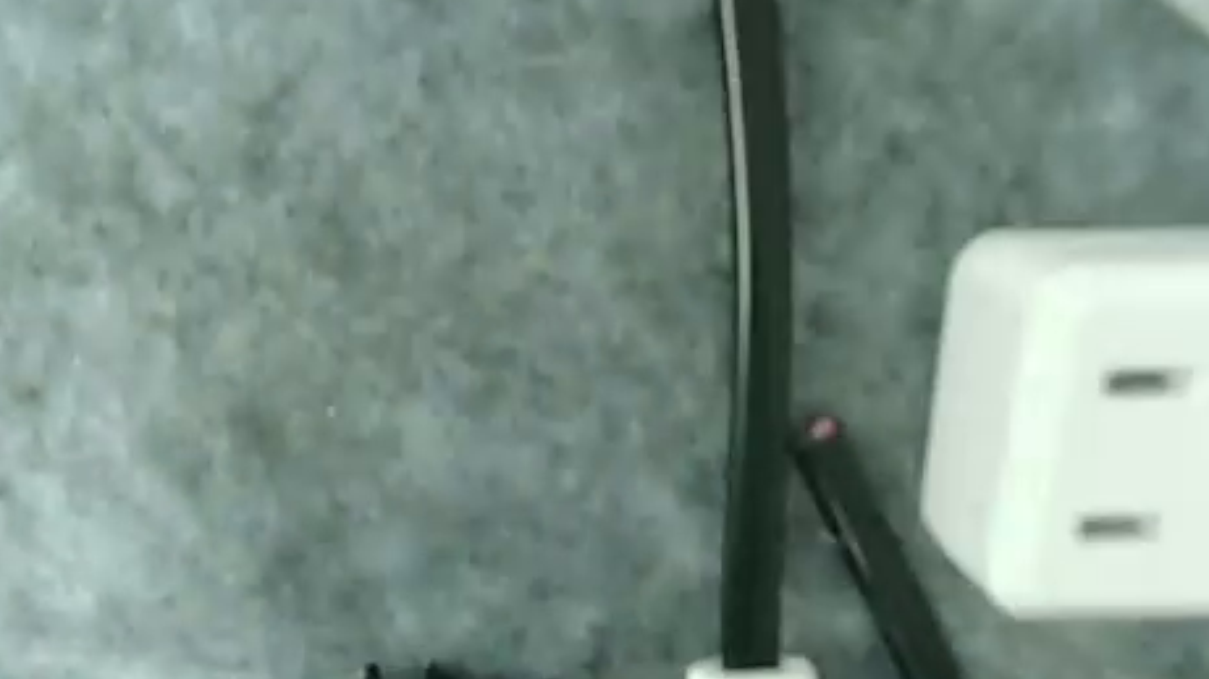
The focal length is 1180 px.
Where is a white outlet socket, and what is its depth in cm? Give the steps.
Position in the image: (1136, 454)
Endpoints: (1135, 232), (1135, 614)
Size in pixels = 614 - 232 = 382 px
Real size ~ 3.1 cm
Depth = focal length * real size / size in pixels = 1180 * 3.1 / 382 = 9.6 cm
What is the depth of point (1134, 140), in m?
0.10
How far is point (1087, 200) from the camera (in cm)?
10.7
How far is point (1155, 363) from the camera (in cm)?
8.9
